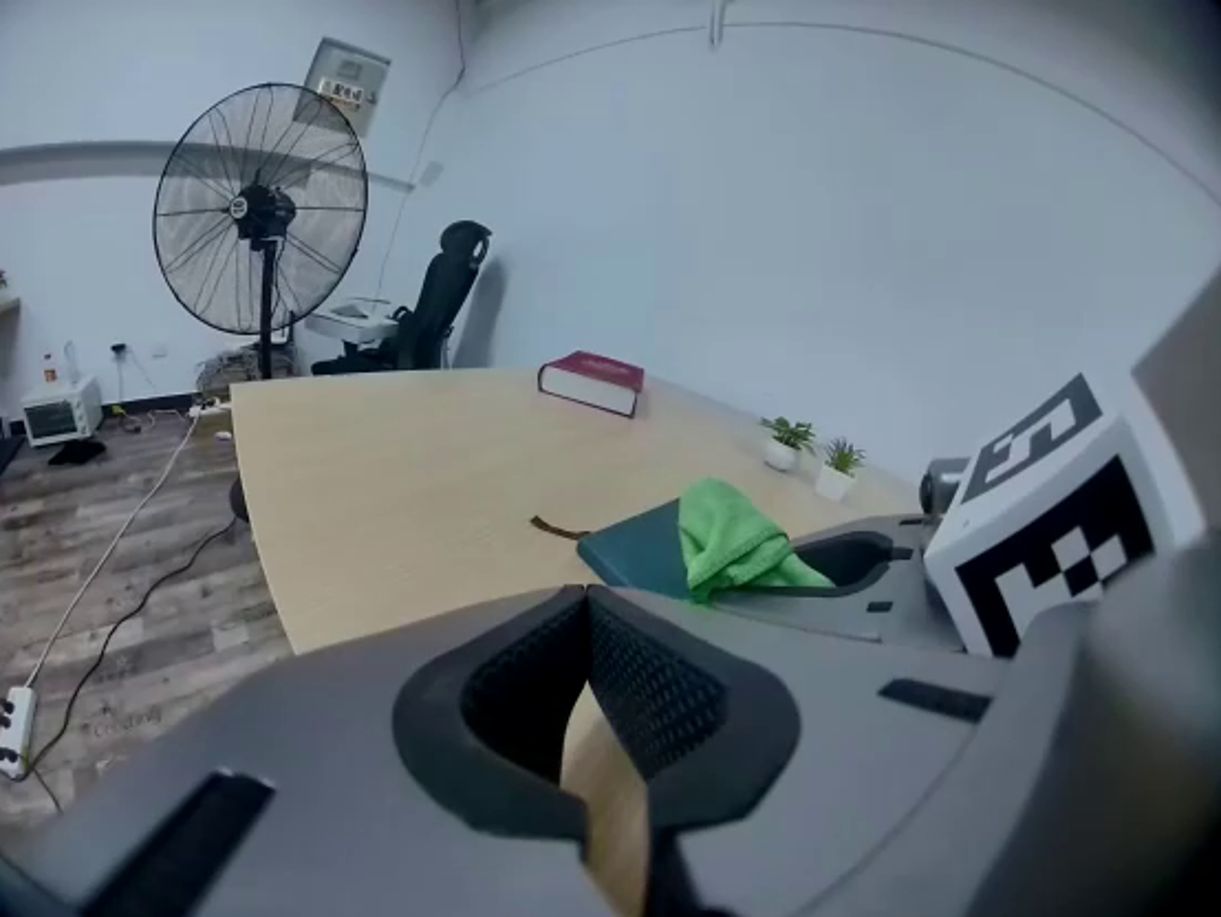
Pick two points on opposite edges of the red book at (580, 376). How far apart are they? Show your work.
Actual span ≈ 16.6 cm
Endpoints: (545, 366), (640, 394)
Apparent span = sqrt((640 - 545)^2 + (394 - 366)^2) = 99 px
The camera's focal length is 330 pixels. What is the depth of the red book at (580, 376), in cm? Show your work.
Distance = focal length * actual span / apparent span = 330 * 16.6 / 99 = 55.3 cm
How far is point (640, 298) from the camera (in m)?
1.120
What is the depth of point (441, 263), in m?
1.162
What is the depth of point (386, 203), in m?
1.717
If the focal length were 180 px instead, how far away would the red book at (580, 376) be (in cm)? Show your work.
Distance = focal length * actual span / apparent span = 180 * 16.6 / 99 = 30.2 cm
